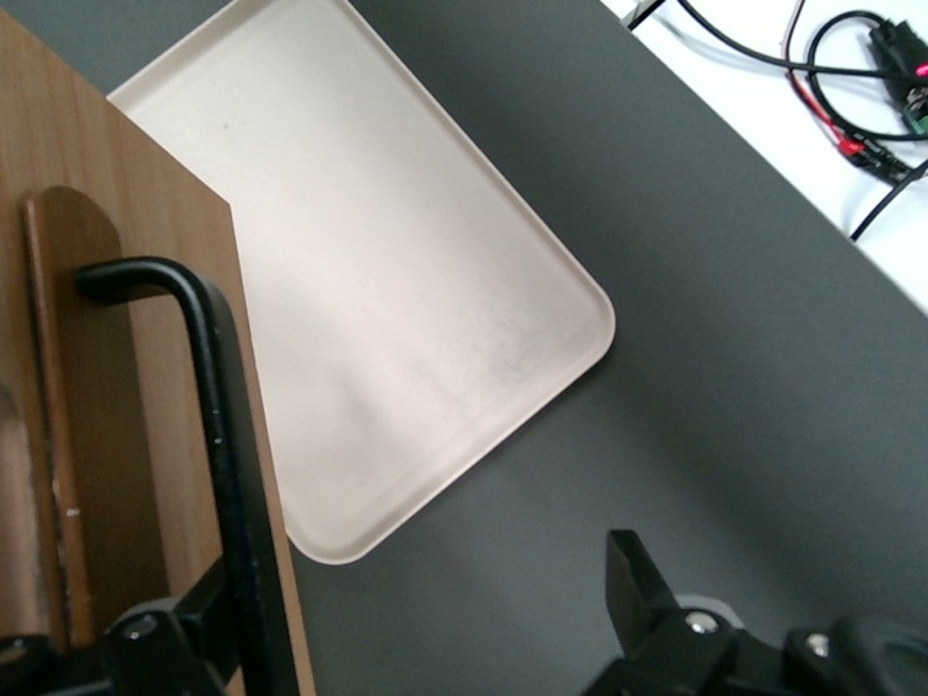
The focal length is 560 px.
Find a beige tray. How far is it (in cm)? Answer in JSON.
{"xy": [406, 290], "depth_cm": 40.7}
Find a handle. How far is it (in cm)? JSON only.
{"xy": [232, 435], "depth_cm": 12.4}
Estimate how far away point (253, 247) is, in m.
0.415
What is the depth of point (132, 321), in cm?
16.2
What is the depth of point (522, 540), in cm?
38.2
